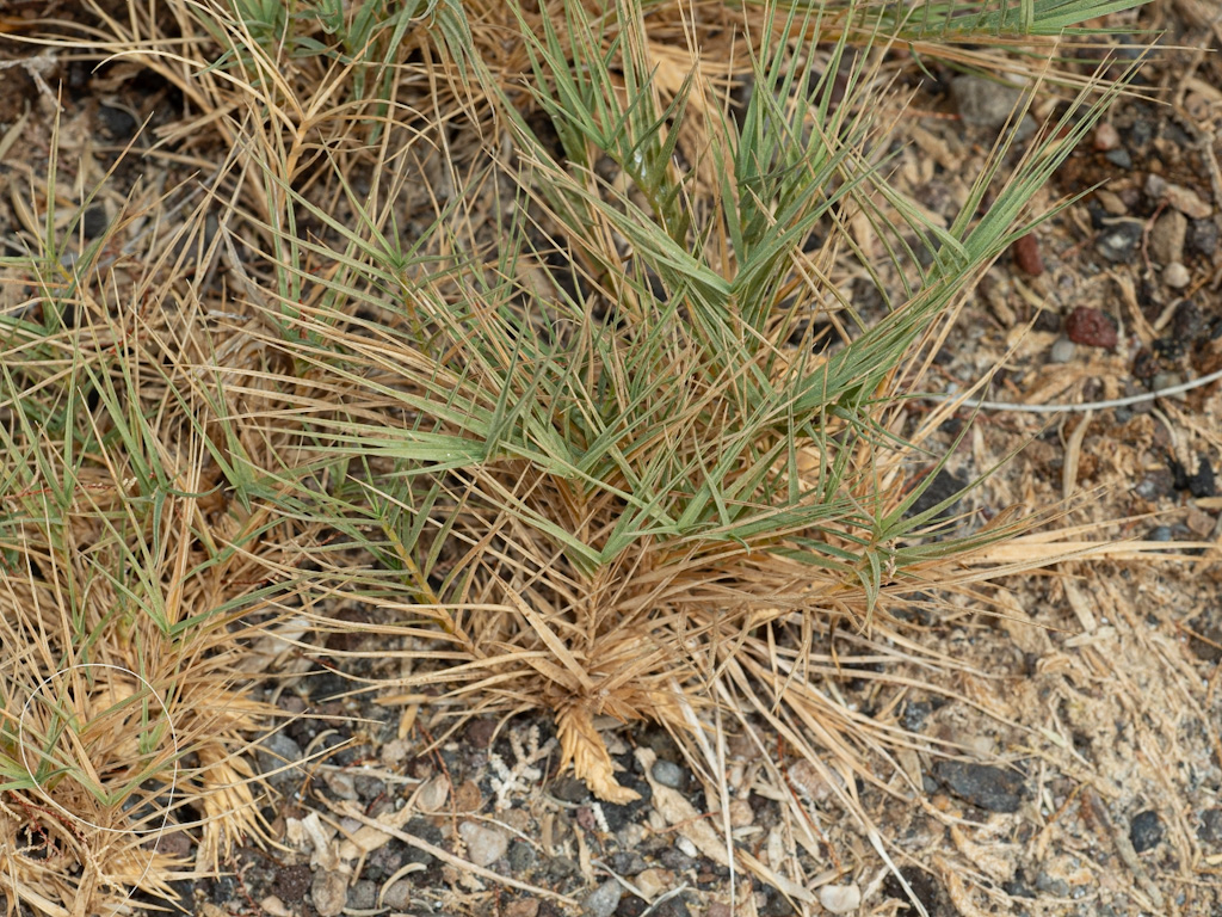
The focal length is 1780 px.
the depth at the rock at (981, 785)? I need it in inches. About 15.8 inches
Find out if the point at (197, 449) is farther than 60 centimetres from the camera No
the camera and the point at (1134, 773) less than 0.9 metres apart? Yes
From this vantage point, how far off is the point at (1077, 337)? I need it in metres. About 0.448 metres
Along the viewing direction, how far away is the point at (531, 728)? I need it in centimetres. About 39.8 centimetres
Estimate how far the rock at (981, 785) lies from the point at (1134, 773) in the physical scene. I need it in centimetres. About 3.6 centimetres
